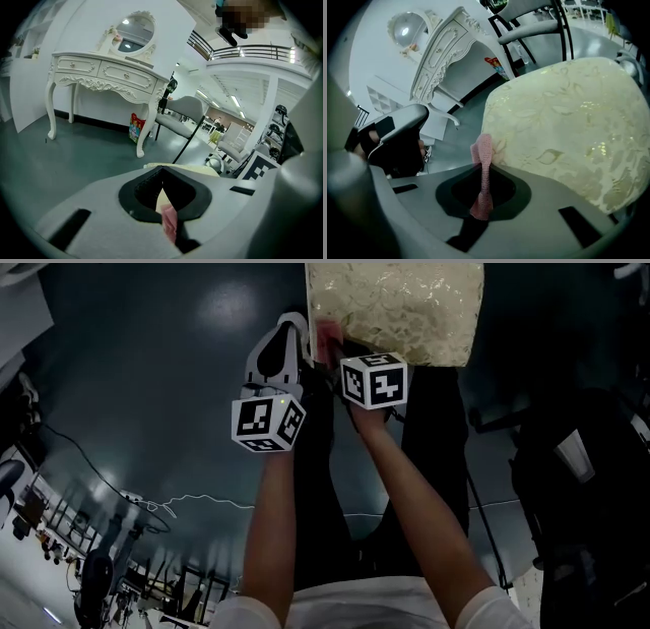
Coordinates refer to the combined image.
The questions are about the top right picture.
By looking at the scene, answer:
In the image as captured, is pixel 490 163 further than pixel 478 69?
No

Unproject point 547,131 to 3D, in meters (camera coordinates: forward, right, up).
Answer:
(0.072, 0.068, -0.005)

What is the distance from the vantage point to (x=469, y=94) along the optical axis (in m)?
1.136

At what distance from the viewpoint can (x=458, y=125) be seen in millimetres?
1149

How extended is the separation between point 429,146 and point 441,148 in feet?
2.516

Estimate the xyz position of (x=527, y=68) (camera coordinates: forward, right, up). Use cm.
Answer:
(67.5, 45.4, 64.7)

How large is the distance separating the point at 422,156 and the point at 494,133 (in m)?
0.134

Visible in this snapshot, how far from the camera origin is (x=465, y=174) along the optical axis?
0.228 ft

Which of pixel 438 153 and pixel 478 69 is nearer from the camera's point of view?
pixel 478 69

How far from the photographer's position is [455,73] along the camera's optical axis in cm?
84.3

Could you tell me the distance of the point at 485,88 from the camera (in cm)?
104.7

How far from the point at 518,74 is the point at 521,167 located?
0.924m

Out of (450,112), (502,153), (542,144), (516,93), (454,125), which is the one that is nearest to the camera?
(542,144)

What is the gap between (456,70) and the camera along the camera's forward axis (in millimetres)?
809

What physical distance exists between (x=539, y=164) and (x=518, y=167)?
0.077 feet

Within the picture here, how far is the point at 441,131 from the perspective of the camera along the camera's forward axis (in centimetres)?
140.9

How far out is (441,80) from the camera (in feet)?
1.705
